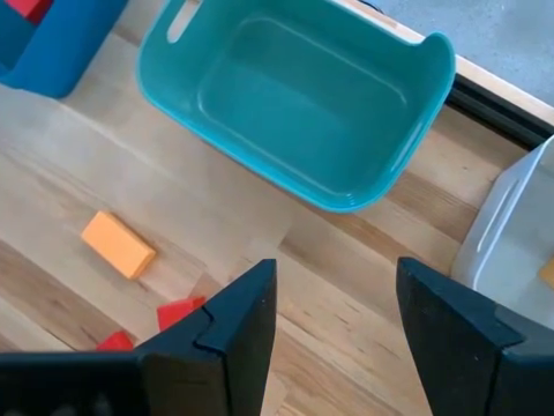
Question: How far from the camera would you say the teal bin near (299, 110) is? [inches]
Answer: 13.2 inches

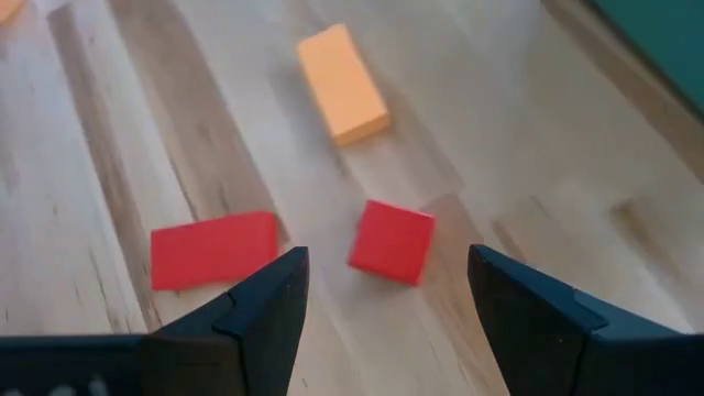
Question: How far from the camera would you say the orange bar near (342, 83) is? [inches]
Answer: 7.2 inches

